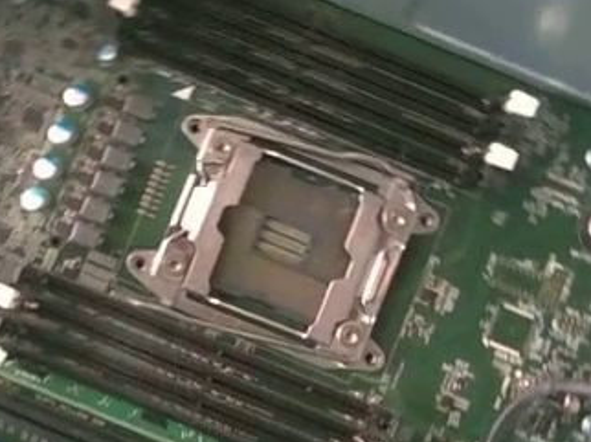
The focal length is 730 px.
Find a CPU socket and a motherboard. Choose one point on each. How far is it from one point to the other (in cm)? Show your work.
CPU socket: at (279, 252), depth ≈ 27.4 cm
Motherboard: at (210, 221), depth ≈ 26.8 cm
Difference in the image plane ≈ 2.9 cm
Depth difference = 27.4 - 26.8 = 0.6 cm
Total distance = √(difference in the image plane² + depth difference²) = √(2.9² + 0.6²) = 3.0 cm
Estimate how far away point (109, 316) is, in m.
0.27
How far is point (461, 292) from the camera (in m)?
0.28
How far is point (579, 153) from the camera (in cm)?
27.8
